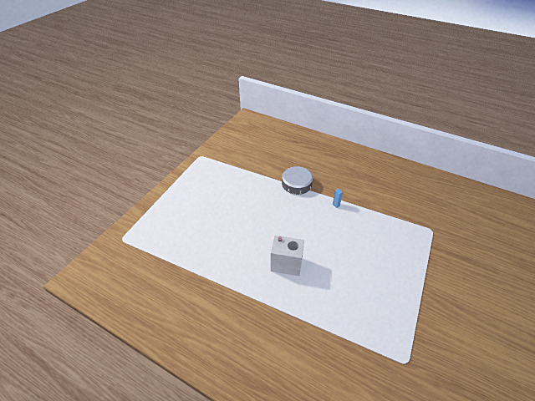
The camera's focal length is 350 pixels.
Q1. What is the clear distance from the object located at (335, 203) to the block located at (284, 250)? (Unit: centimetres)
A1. 18.7 centimetres

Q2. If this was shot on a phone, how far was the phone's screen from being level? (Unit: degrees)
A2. 44 degrees

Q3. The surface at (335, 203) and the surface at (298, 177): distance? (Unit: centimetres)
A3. 12.4 centimetres

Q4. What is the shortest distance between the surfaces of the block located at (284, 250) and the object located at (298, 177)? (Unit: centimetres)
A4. 19.9 centimetres

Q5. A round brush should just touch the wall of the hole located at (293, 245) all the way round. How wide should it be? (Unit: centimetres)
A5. 2.5 centimetres

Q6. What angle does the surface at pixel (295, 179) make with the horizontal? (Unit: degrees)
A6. 0 degrees

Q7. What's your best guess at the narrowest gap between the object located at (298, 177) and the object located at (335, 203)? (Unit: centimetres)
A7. 7.6 centimetres

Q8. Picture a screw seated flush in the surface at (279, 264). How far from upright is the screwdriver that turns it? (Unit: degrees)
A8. 90 degrees

